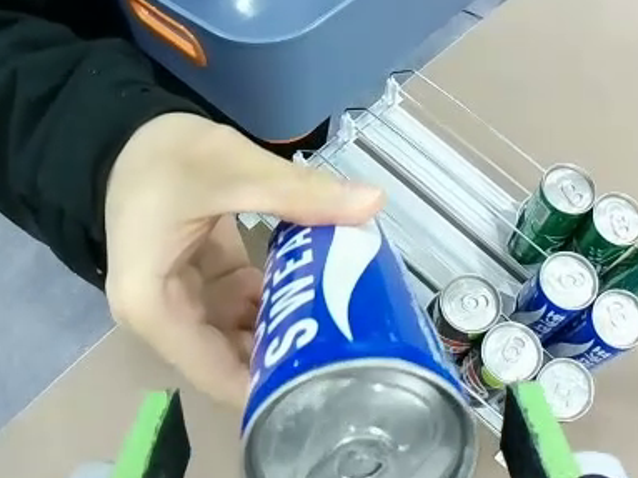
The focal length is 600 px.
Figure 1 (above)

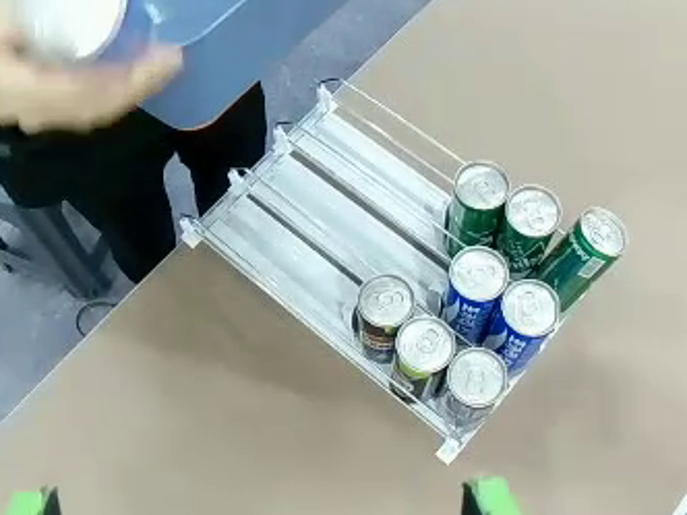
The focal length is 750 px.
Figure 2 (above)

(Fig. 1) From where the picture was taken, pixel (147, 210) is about 217 millimetres away.
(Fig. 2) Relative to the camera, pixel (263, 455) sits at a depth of 721 millimetres.
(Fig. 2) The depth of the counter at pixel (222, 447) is 725 millimetres.
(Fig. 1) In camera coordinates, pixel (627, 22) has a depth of 767 millimetres.
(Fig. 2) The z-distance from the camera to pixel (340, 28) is 2097 millimetres.
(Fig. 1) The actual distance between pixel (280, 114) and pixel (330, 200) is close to 179 millimetres.
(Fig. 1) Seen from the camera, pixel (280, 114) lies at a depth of 368 millimetres.
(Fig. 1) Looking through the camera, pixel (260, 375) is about 152 millimetres away.
